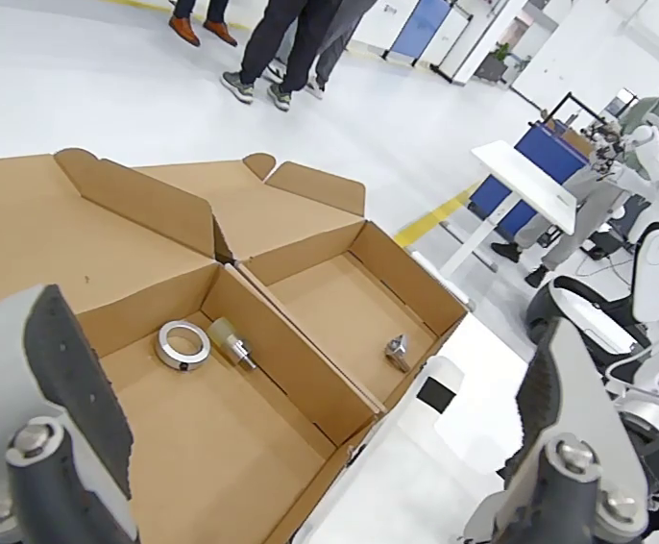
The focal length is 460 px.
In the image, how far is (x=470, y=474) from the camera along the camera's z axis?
1.711 feet

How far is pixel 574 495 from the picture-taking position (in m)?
0.07

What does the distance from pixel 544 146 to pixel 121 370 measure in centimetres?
337.3

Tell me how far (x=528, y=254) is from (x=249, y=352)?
11.433ft

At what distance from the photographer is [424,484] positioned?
470mm

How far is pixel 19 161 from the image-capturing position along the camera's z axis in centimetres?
48.6

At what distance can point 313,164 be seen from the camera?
2613 mm

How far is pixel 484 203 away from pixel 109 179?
3.31 metres

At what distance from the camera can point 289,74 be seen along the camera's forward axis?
286.3 centimetres

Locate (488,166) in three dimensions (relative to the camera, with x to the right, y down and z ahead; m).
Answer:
(0.698, -0.461, 2.071)

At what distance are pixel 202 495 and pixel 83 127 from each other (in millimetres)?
1777

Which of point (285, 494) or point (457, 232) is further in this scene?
point (457, 232)

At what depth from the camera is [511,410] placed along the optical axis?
2.204ft

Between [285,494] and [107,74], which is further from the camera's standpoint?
[107,74]

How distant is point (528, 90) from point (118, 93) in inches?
234.52

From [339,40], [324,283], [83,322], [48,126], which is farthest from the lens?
[339,40]

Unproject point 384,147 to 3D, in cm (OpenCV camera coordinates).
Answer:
(41.7, -94.0, 356.0)

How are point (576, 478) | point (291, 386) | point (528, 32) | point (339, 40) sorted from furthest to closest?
point (528, 32)
point (339, 40)
point (291, 386)
point (576, 478)

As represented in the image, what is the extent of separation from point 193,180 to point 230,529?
48.1 cm

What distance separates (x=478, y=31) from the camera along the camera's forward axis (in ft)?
18.56

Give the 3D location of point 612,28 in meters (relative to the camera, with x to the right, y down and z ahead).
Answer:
(3.560, -3.068, 5.896)

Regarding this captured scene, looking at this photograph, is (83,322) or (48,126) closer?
(83,322)

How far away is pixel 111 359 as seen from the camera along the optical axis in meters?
0.38
